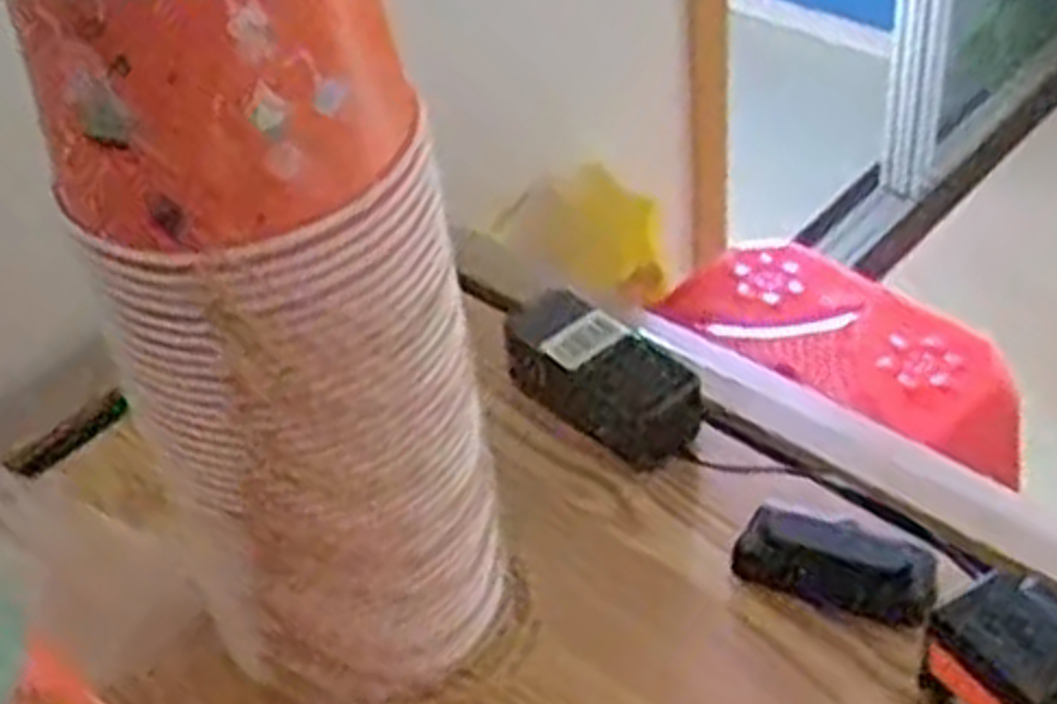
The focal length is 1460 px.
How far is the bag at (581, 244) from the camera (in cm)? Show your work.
Edge pixels: (521, 196), (666, 292)
Real size ≈ 16.5 cm
Size in pixels = sqrt((666 - 521)^2 + (292 - 196)^2) = 174 px
Depth = focal length * real size / size in pixels = 1460 * 16.5 / 174 = 138.4 cm
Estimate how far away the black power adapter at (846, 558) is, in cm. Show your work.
Edge pixels: (735, 540), (937, 592)
Real size ≈ 11.5 cm
Size in pixels = sqrt((937 - 735)^2 + (592 - 540)^2) = 209 px
Depth = focal length * real size / size in pixels = 1460 * 11.5 / 209 = 80.3 cm
